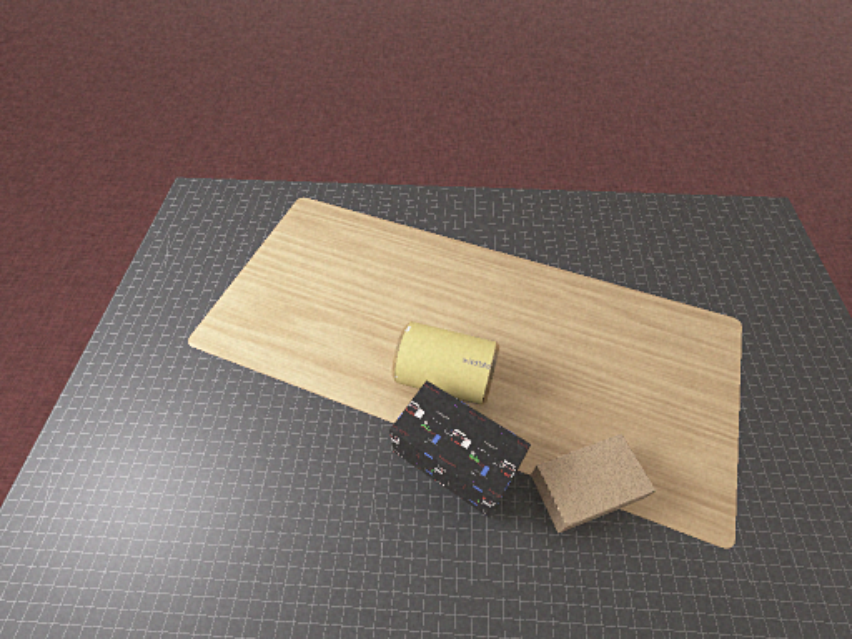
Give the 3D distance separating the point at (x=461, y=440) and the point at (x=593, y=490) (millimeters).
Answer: 140 mm
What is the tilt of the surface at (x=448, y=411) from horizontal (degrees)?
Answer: 0°
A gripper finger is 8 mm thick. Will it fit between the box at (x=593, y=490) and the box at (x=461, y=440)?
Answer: yes
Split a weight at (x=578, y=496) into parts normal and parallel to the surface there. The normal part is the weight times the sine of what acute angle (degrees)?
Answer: 90°
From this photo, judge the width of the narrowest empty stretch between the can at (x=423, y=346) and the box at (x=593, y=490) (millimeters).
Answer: 84 mm
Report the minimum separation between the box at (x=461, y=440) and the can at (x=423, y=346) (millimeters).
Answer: 7 mm
